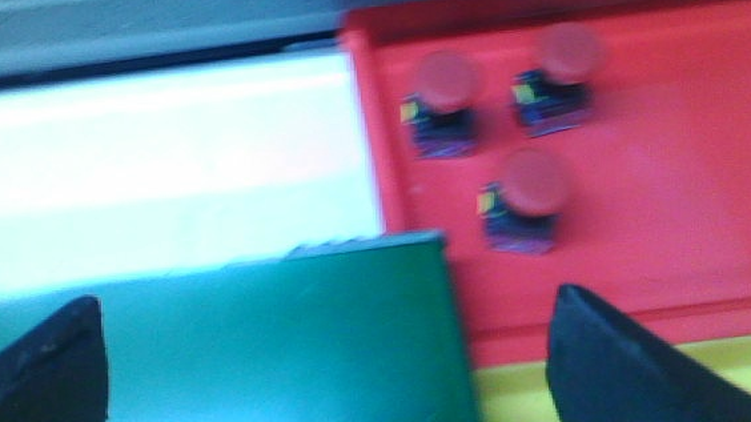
Operator: The red button at [449, 80] sideways from the fingers: how far?
Robot: right by 64 mm
Operator: depth of the red tray at [655, 233]
Robot: roughly 393 mm
Operator: Is the red tray at [655, 233] located on the left relative to the gripper in this image?
Robot: no
Operator: If the gripper moves 140 mm in the direction it points, is it still short of the red button at [449, 80], or not?
Robot: yes
